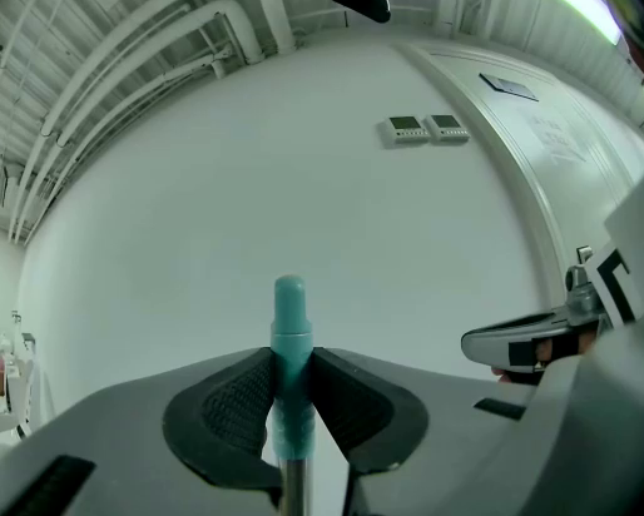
> Estimate how far from the lens the spot at pixel (380, 263) is.
[A] 189 mm [B] 316 mm [C] 113 mm
B
> From where this photo was taken, how far away is the spot at pixel (434, 287)?
[A] 574 mm [B] 1119 mm [C] 295 mm [D] 2182 mm
C
> Which has more distance from the camera: the spot at pixel (421, 313) or the spot at pixel (189, 108)?
[A] the spot at pixel (421, 313) [B] the spot at pixel (189, 108)
B
> How far off is the spot at pixel (223, 267) from whoever took this picture?
[A] 192 mm [B] 345 mm
B
> Is the spot at pixel (173, 332) or the spot at pixel (283, 388) the nearer one?
[A] the spot at pixel (283, 388) [B] the spot at pixel (173, 332)
A
> Could you work out the distance between the spot at pixel (283, 388) and the spot at pixel (173, 332)?
[A] 379 mm [B] 625 mm
A
